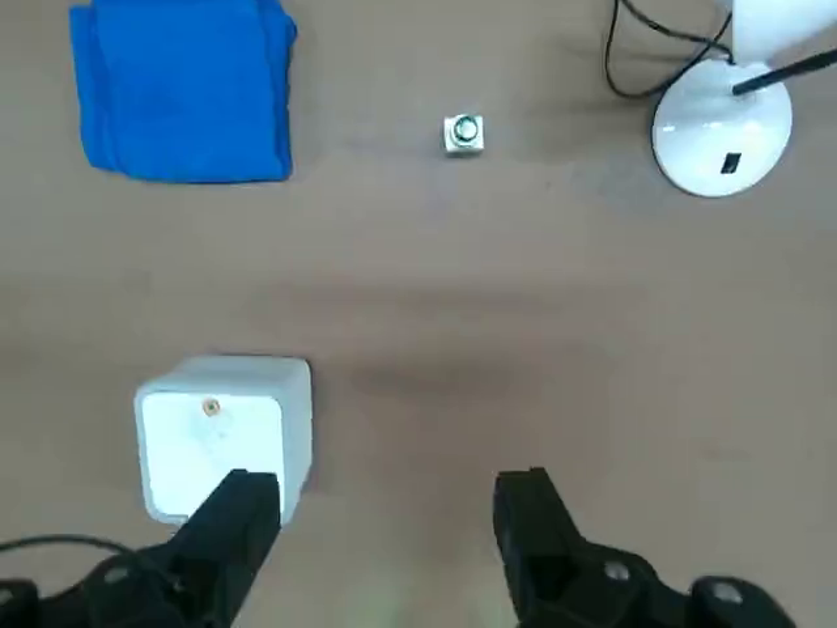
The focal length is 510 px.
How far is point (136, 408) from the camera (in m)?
0.486
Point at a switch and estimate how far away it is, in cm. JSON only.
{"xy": [729, 164], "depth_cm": 52.1}
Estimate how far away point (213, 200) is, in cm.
54.8
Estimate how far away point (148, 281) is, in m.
0.569
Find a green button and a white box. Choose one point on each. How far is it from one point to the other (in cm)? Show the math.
Green button: at (463, 132), depth ≈ 46.3 cm
White box: at (225, 433), depth ≈ 48.4 cm
Difference in the image plane ≈ 36.1 cm
Depth difference = 48.4 - 46.3 = 2.1 cm
Total distance = √(difference in the image plane² + depth difference²) = √(36.1² + 2.1²) = 36.2 cm
